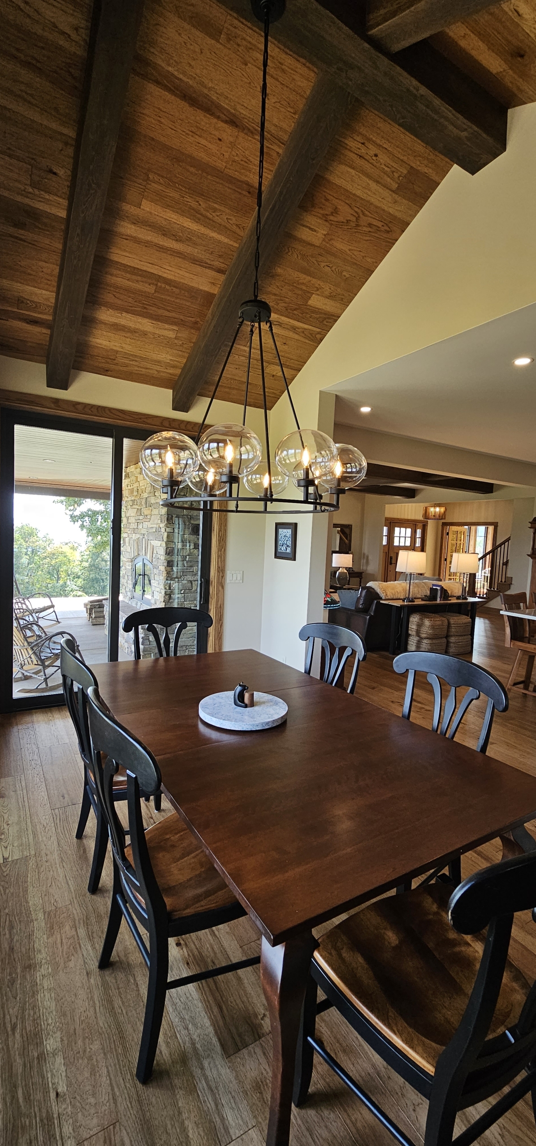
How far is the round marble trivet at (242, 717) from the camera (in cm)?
190.4
